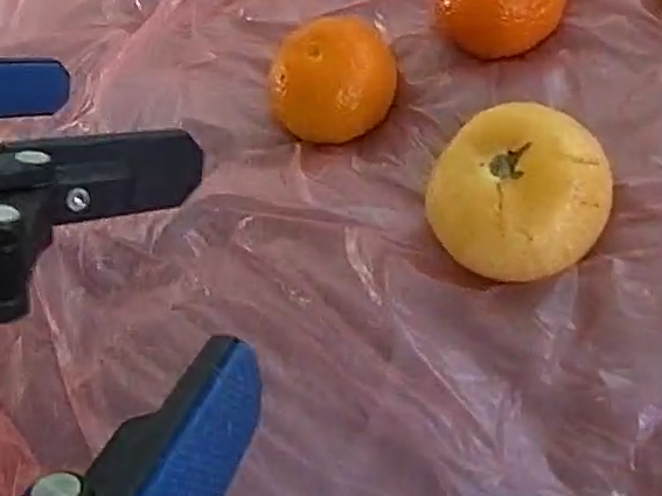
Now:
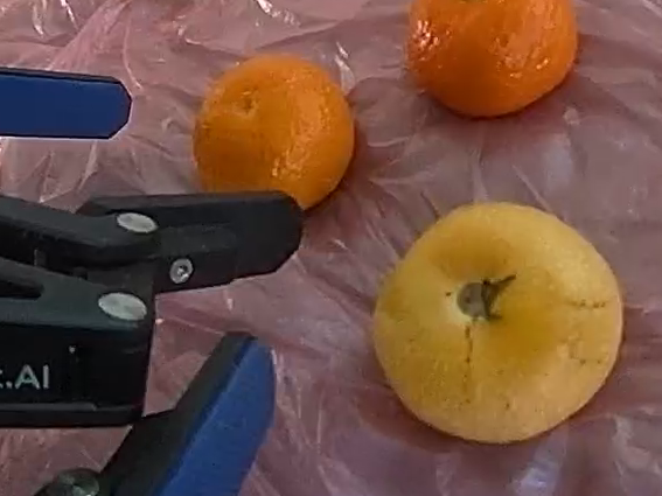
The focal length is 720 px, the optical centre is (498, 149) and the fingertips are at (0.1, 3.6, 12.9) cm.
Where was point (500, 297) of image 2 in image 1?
[521, 159]
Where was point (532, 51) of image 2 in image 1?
[532, 2]
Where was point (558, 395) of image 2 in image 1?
[569, 231]
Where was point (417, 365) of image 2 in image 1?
[461, 215]
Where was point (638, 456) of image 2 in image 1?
[632, 285]
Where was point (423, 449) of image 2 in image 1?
[468, 289]
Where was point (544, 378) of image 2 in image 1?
[557, 215]
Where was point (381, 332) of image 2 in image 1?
[432, 198]
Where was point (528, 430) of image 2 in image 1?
[547, 265]
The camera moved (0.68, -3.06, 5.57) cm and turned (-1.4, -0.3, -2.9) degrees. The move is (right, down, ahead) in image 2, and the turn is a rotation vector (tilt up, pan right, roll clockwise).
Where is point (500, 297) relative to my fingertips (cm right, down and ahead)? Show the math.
Match in image 1: (521, 159)
Lens distortion: small
Corrected for the turn = (521, 159) rotated by (1.4, 0.3, 2.9) degrees = (525, 143)
Parallax in y = 143 - 297 = -154 px
Pixels from centre = 143 - 149 = -6 px
Depth = (focal length * move down - pixels from centre * move ahead) / parallax = (720 * (-3.06) - (-6) * 5.57) / (-154) = (-2203.2 - (-33.42)) / (-154) = -2169.78 / (-154) = 14.1 cm
Right of the camera = (x - centre x) * depth / focal length = (500 - 498) * 14.1 / 720 = 0.0 cm
Down from the camera = (y - centre y) * depth / focal length = (297 - 149) * 14.1 / 720 = 2.9 cm
Offset = (right, down, depth) - fingertips = (0.0, 2.9, 14.1) - (0.1, 3.6, 12.9) = (-0.1, -0.7, 1.2) cm
Would the fingertips close on that exact spot? maybe
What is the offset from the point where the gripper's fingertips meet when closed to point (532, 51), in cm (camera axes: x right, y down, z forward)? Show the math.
Match in image 1: (532, 2)
Lens distortion: small
Corrected for the turn = (532, 2) rotated by (1.4, 0.3, 2.9) degrees = (544, -14)
Parallax in y = -14 - 51 = -65 px
Pixels from centre = -14 - 149 = -163 px
Depth = (focal length * move down - pixels from centre * move ahead) / parallax = (720 * (-3.06) - (-163) * 5.57) / (-65) = (-2203.2 - (-907.91)) / (-65) = -1295.29 / (-65) = 19.9 cm
Right of the camera = (x - centre x) * depth / focal length = (532 - 498) * 19.9 / 720 = 0.9 cm
Down from the camera = (y - centre y) * depth / focal length = (51 - 149) * 19.9 / 720 = -2.7 cm
Offset = (right, down, depth) - fingertips = (0.9, -2.7, 19.9) - (0.1, 3.6, 12.9) = (0.8, -6.3, 7.0) cm
Would the fingertips close on that exact spot? no
